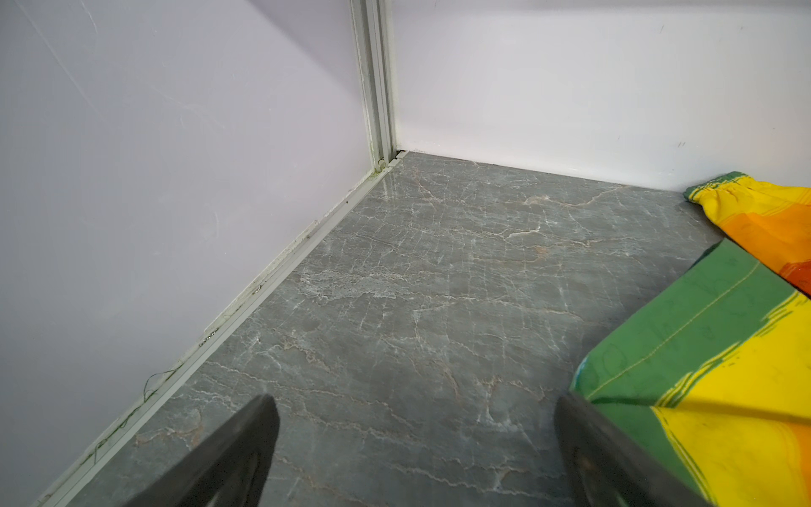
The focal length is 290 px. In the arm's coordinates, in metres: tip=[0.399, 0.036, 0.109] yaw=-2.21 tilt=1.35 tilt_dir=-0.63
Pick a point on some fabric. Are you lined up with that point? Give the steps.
Fabric: at (697, 377)
Where the gripper would land, going straight down: (416, 496)
Gap right in the image ≈ 0.185 m
Gap up in the image ≈ 0.050 m
Image right, in the arm's axes = (cos(yaw), sin(yaw)) = (cos(-2.21), sin(-2.21)) = (-0.597, -0.803)
Image up, in the arm's axes = (-sin(yaw), cos(yaw)) = (0.803, -0.597)
Move = gap right × image right + gap up × image up = 0.185 × (-0.597, -0.803) + 0.050 × (0.803, -0.597) = (-0.070, -0.178) m
Target = tip + move = (0.399, 0.036) + (-0.070, -0.178) = (0.329, -0.142) m
Length of the move = √((-0.070)² + (-0.178)²) = 0.191 m
Lined up (within 0.02 m)? 0.191 ≥ 0.02, so no
